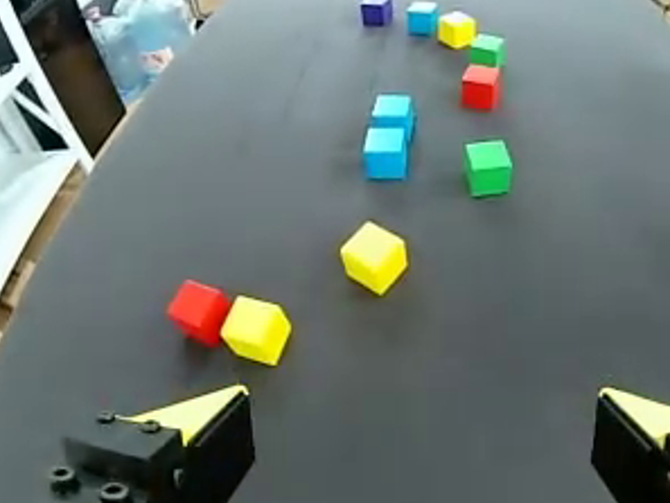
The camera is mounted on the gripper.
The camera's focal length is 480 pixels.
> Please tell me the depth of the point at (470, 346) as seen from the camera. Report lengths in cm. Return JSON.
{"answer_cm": 28.2}
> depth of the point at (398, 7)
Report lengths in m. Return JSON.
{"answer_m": 0.581}
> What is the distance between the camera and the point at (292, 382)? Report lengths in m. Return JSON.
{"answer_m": 0.292}
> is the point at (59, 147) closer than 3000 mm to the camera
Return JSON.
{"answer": true}
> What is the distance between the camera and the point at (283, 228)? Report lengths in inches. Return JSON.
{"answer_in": 14.6}
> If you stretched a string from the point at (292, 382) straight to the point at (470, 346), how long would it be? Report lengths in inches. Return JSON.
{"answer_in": 4.5}
